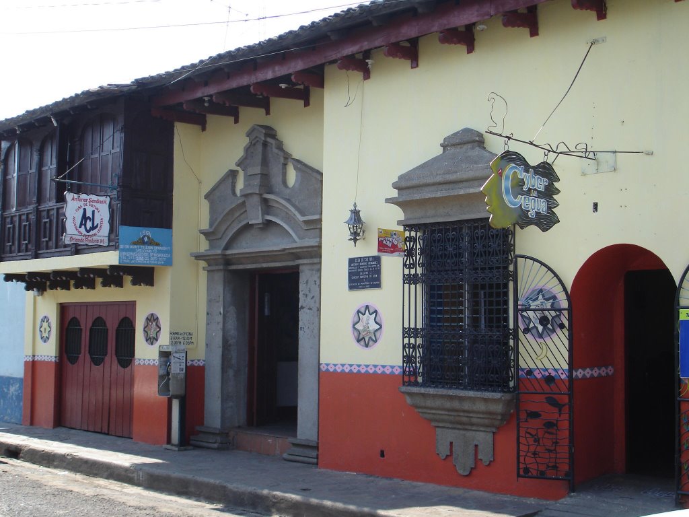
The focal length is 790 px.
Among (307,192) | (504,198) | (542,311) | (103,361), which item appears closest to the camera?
(504,198)

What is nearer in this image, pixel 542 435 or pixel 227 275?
pixel 542 435

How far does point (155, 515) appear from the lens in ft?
28.0

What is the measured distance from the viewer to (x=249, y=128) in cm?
1221

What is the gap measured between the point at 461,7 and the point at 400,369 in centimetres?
420

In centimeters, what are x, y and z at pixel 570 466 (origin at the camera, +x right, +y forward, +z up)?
(229, 803, -210)

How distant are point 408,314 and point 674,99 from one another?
3.74 metres

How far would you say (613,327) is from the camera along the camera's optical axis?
9.03m

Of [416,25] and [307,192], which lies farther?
[307,192]

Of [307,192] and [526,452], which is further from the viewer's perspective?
[307,192]

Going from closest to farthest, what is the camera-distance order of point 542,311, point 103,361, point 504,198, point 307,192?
1. point 504,198
2. point 542,311
3. point 307,192
4. point 103,361

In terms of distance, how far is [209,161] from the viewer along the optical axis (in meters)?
13.1

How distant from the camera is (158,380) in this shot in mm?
12531

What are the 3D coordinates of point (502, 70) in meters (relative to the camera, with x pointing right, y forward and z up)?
(1.77, 8.89, 2.11)

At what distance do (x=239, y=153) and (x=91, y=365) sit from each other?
4991mm

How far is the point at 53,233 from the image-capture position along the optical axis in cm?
1388

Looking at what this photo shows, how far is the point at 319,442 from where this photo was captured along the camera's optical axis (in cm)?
1039

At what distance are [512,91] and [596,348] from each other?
2.97m

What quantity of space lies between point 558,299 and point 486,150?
1.87 m

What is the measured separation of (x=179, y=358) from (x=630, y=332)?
21.7ft

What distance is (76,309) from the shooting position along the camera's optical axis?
48.9 ft

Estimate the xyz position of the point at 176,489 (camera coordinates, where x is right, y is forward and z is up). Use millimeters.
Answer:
(-2121, 10023, -2920)

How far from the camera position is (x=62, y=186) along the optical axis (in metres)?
13.9
